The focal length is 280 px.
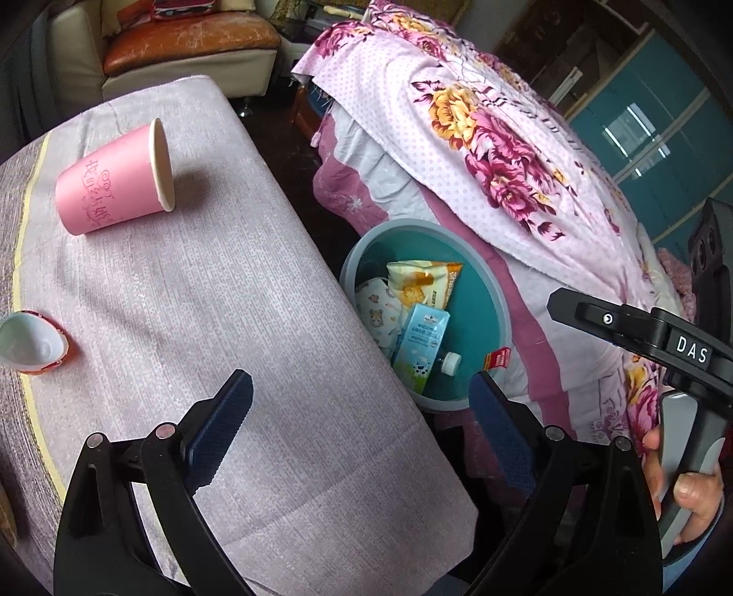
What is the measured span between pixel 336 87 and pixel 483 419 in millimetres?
615

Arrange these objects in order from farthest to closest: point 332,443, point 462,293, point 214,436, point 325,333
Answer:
point 462,293 > point 325,333 > point 332,443 > point 214,436

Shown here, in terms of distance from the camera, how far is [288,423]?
15.2 centimetres

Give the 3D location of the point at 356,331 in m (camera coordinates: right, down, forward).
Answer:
(-0.001, 0.023, 0.194)

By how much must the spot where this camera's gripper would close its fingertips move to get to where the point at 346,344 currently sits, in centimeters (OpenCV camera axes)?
(-0.8, -0.4, 5.5)

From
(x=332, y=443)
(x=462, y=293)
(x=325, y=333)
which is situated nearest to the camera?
(x=332, y=443)

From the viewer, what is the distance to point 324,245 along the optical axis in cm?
84.4

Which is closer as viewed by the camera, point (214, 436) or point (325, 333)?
point (214, 436)

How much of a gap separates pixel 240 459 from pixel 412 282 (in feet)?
1.047

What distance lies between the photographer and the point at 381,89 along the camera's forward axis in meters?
0.391

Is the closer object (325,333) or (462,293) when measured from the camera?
(325,333)

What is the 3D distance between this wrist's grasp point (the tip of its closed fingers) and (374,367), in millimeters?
59

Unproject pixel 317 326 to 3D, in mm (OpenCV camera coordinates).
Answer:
(-27, 19, 185)

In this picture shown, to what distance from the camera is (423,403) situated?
252mm

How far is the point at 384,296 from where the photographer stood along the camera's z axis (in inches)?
15.08

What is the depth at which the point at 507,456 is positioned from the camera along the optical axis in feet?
0.233

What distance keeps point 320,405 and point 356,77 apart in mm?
569

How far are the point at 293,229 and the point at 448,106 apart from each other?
13.00 inches

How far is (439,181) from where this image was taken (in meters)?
0.389

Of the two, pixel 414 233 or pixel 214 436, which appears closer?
pixel 214 436

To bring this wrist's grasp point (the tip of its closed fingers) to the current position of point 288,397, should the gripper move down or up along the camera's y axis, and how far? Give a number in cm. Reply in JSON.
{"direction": "down", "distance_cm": 2.5}

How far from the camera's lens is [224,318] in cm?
16.4

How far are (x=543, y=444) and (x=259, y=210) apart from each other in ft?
0.734

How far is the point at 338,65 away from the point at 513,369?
675 millimetres

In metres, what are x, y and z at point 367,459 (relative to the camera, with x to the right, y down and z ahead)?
(0.006, 0.103, 0.159)

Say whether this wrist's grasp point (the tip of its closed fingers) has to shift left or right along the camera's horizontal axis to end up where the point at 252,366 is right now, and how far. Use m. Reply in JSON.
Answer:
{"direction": "left", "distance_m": 0.064}

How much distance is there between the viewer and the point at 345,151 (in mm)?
524
